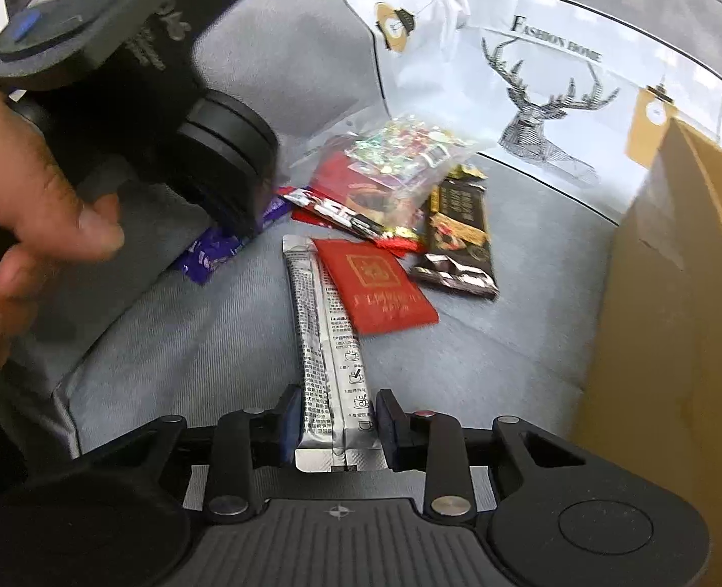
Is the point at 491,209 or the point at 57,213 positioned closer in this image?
the point at 57,213

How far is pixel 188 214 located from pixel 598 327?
0.964ft

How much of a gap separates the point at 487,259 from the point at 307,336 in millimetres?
137

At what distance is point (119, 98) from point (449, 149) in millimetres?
270

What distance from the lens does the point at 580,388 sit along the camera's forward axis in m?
0.206

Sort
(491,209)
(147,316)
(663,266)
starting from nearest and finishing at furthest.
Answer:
1. (663,266)
2. (147,316)
3. (491,209)

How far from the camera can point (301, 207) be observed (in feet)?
0.941

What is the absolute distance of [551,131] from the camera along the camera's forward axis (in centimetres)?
38.6

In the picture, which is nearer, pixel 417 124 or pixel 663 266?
pixel 663 266

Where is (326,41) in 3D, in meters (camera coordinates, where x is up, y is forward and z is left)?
(0.214, 0.269, 0.026)

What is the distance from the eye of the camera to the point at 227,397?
189 mm

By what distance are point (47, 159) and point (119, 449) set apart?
0.085 metres

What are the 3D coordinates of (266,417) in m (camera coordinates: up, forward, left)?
(-0.033, 0.095, 0.025)

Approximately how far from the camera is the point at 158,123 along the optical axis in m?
0.101

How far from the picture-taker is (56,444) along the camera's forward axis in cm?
15.7

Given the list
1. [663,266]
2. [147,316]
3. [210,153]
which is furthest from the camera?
[147,316]

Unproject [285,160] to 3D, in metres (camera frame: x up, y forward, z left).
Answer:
(0.115, 0.307, 0.064)

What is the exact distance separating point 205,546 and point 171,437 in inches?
1.56

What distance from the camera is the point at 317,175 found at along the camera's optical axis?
0.306m

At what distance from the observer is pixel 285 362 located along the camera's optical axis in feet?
0.676

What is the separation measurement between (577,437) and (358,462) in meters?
0.137

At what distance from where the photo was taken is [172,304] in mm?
225

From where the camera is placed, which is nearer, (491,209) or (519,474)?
(519,474)
